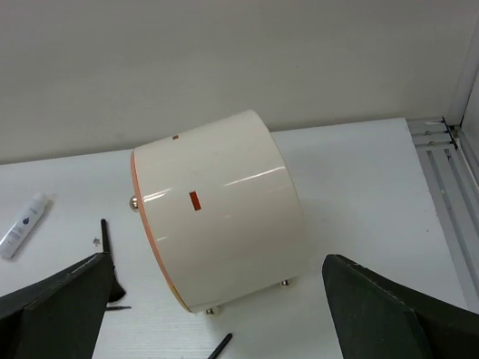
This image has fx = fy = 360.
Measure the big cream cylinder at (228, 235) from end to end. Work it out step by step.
True size ≈ 21.7 cm
Opposite edges: (193, 129), (248, 294)
Size in the image = sqrt((248 - 193)^2 + (294 - 129)^2) = 174 px
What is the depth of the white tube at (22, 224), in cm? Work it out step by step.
True size ≈ 15.3 cm
Opposite edges: (1, 255), (44, 194)
Size in the image = sqrt((44 - 1)^2 + (255 - 194)^2) = 75 px
Depth = focal length * true size / size in the image = 360 * 15.3 / 75 = 73.4 cm
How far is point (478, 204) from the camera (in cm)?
58.3
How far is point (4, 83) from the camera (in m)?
0.75
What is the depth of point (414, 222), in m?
0.57
